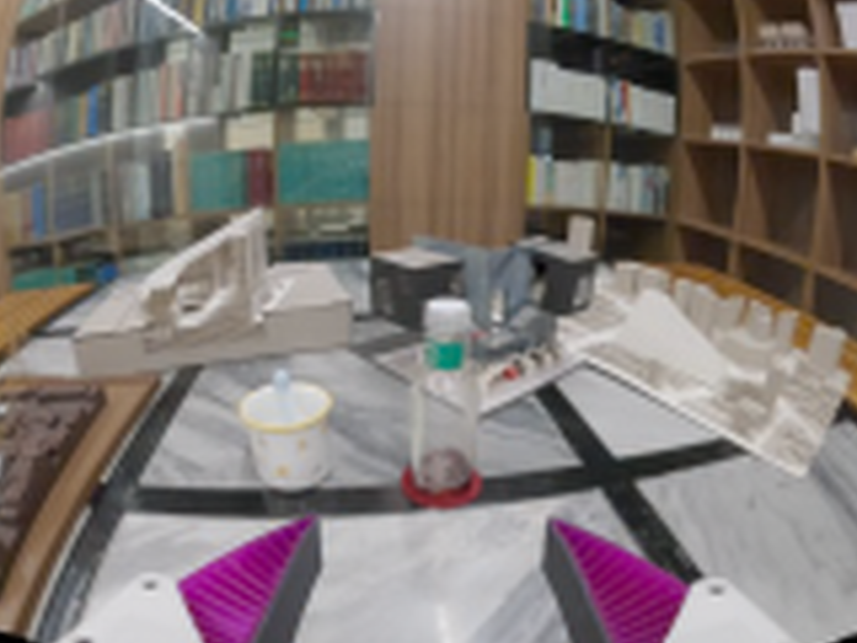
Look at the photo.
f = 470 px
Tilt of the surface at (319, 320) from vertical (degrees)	3 deg
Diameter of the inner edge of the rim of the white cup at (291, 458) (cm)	8.5 centimeters
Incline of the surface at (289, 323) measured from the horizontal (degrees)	88 deg
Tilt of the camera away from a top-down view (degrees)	70 deg
